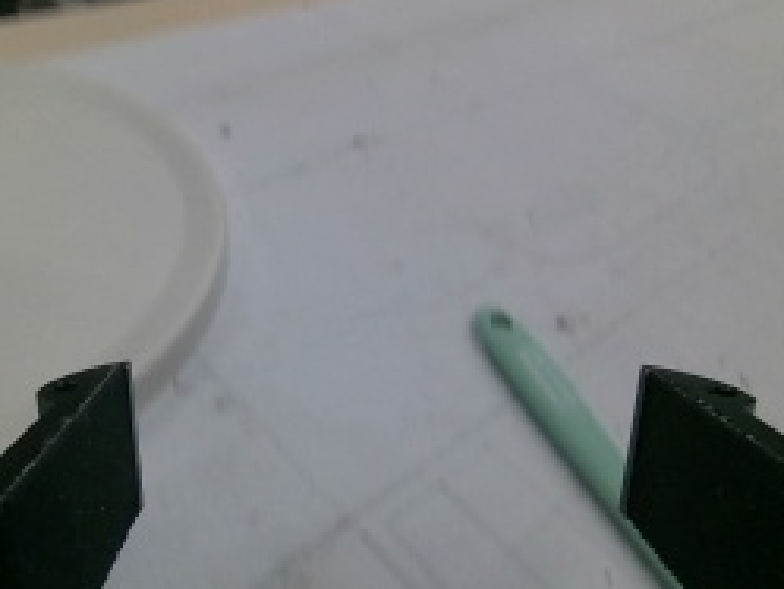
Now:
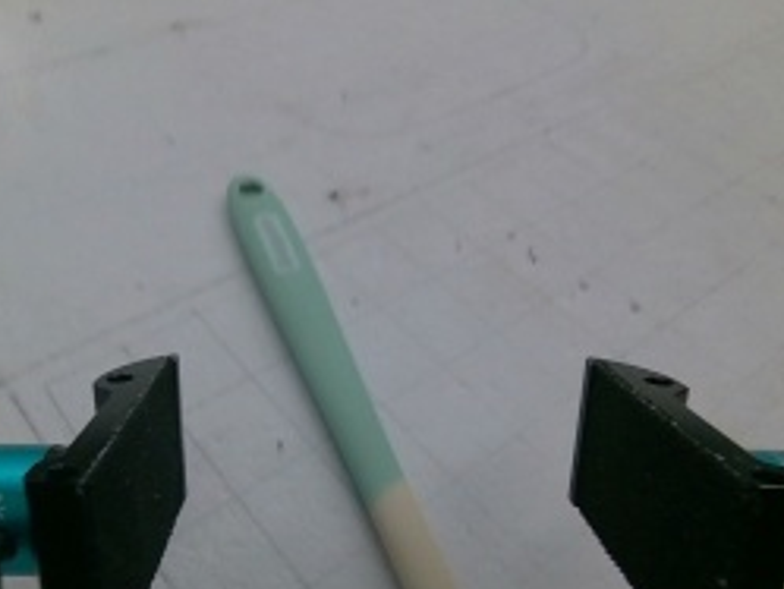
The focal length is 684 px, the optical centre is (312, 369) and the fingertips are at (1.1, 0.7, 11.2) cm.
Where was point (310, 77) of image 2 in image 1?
[494, 197]
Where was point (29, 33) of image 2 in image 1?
[226, 149]
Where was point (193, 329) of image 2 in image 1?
[492, 462]
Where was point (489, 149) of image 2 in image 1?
[673, 273]
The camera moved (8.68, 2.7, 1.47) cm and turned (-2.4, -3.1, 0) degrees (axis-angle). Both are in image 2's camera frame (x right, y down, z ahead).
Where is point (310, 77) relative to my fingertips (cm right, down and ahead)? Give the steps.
In image 1: (494, 197)
Lens distortion: small
Corrected for the turn = (494, 197) rotated by (2.4, 3.1, 0) degrees = (537, 163)
Shift in x = 537 - 310 = 227 px
Pixels from centre = 537 - 312 = 225 px
Depth = (focal length * move right - pixels from centre * move ahead) / shift = (684 * 8.68 - 225 * 1.47) / 227 = (5937.12 - 330.75) / 227 = 5606.37 / 227 = 24.7 cm
Right of the camera = (x - centre x) * depth / focal length = (310 - 312) * 24.7 / 684 = -0.1 cm
Down from the camera = (y - centre y) * depth / focal length = (77 - 369) * 24.7 / 684 = -10.5 cm
Offset = (right, down, depth) - fingertips = (-0.1, -10.5, 24.7) - (1.1, 0.7, 11.2) = (-1.2, -11.2, 13.5) cm
Would the fingertips close on that exact spot? no
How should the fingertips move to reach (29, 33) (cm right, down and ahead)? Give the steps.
In image 1: (226, 149)
Lens distortion: small
Corrected for the turn = (226, 149) rotated by (2.4, 3.1, 0) degrees = (262, 118)
Shift in x = 262 - 29 = 233 px
Pixels from centre = 262 - 312 = -50 px
Depth = (focal length * move right - pixels from centre * move ahead) / shift = (684 * 8.68 - (-50) * 1.47) / 233 = (5937.12 - (-73.5)) / 233 = 6010.62 / 233 = 25.8 cm
Right of the camera ≈ -10.8 cm
Down from the camera ≈ -12.8 cm
Offset = (right, down, depth) - fingertips = (-10.8, -12.8, 25.8) - (1.1, 0.7, 11.2) = (-11.9, -13.5, 14.6) cm
Would the fingertips close on that exact spot? no
